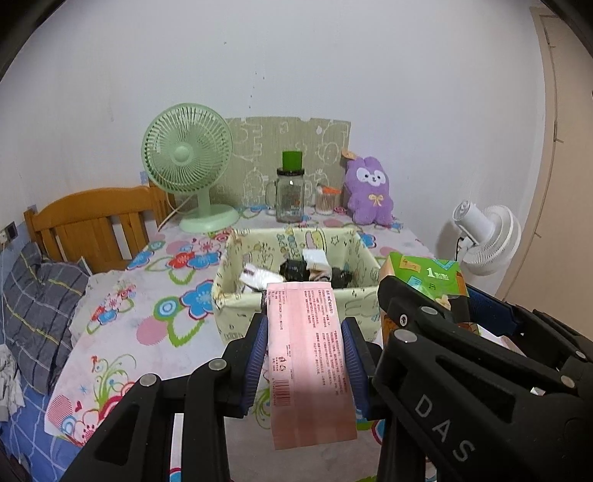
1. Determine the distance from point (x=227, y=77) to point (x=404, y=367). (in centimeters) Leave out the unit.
75.7
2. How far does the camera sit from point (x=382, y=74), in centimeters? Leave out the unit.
57.3
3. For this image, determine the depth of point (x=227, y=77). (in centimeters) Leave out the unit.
55.4
